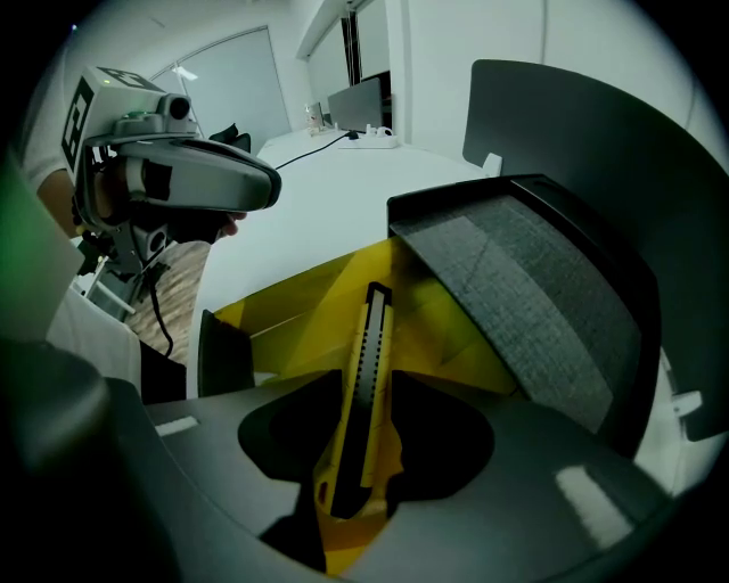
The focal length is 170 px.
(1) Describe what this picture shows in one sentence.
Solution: A wrist-camera view shows a gripper at a yellow and black utility knife over an open yellow and black box by a white desk, with a person's hand and another gripper device at the left.
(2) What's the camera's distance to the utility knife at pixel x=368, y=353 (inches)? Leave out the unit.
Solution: 4.3
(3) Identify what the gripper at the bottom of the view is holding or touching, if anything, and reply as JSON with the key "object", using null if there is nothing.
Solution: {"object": "yellow and black utility knife"}
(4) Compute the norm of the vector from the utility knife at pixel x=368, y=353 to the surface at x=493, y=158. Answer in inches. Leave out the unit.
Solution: 17.0
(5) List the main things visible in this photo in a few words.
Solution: utility knife, yellow and black box, white desk, monitor, power strip, handheld gripper device, dark panel
